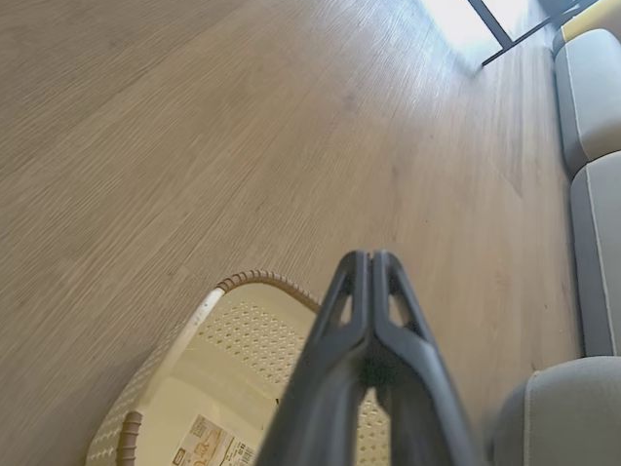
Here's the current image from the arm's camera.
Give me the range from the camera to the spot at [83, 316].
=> ~0.510 m
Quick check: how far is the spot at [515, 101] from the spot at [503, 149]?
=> ~0.395 m
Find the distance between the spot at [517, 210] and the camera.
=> ~1.312 m
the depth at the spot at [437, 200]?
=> ~1.037 m
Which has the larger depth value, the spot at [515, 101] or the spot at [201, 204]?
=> the spot at [515, 101]
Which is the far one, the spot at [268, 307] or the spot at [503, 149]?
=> the spot at [503, 149]
